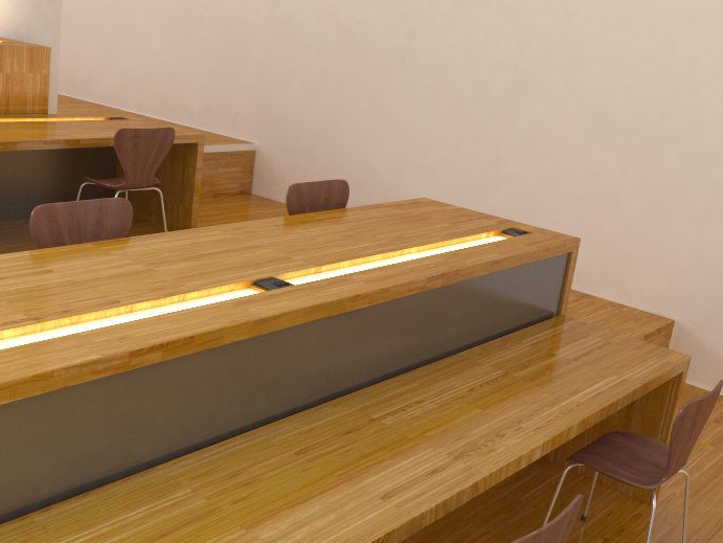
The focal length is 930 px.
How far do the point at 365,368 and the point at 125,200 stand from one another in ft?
3.20

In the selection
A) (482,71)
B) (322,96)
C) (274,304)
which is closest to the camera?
(274,304)

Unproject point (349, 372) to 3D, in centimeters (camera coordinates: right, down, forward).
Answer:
(-3, 30, 274)

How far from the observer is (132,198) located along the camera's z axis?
18.6 ft

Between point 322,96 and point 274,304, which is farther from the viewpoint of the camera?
point 322,96

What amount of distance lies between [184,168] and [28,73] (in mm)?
1024

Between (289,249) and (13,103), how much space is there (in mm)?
2833

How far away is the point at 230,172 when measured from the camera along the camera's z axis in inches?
259

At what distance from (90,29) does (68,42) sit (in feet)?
1.09

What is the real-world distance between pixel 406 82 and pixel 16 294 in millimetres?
3990

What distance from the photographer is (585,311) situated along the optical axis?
497 centimetres

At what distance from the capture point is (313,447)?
2.37 meters

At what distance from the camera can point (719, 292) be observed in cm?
489

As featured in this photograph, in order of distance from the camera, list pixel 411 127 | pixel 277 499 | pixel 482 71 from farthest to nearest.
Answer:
pixel 411 127, pixel 482 71, pixel 277 499

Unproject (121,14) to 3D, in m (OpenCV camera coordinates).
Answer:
(-1.96, -2.11, 7.45)

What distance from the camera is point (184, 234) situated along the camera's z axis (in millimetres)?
3014

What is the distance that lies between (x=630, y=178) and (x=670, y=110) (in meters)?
0.41

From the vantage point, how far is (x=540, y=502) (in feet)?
11.6

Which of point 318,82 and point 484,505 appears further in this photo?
point 318,82

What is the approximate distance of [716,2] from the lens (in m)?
4.70

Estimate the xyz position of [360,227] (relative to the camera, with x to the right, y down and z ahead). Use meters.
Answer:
(0.00, -0.16, 3.45)

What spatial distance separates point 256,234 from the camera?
3.14 metres

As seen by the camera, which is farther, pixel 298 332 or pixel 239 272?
pixel 239 272
